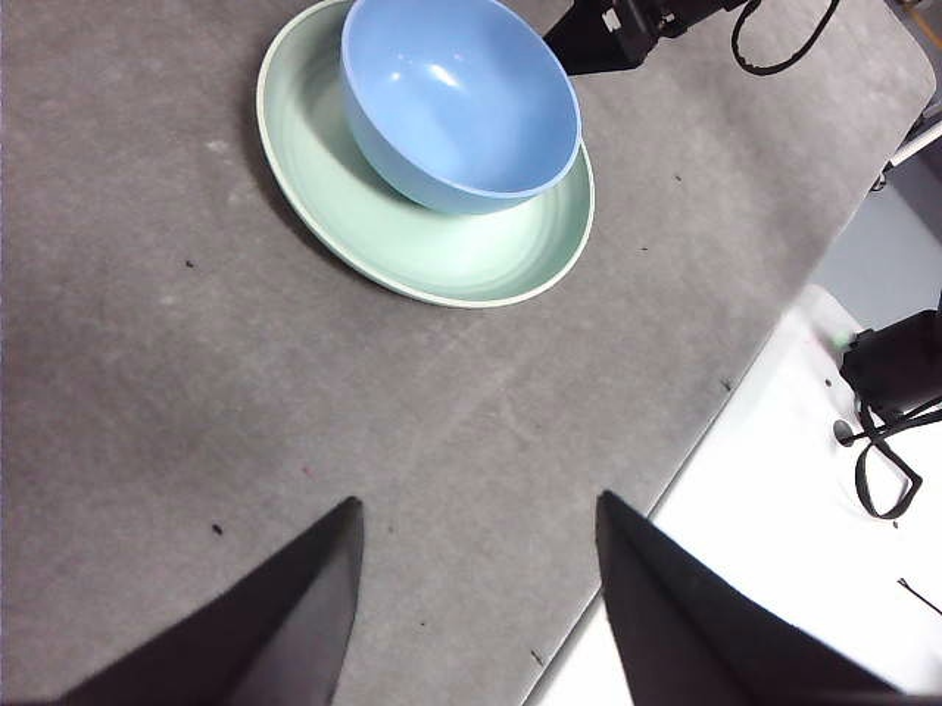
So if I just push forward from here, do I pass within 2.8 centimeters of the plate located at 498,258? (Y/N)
Y
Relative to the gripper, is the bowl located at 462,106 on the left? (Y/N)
Y
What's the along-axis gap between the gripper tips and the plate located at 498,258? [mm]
283 millimeters more.
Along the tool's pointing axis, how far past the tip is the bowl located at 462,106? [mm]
Approx. 335 millimeters.
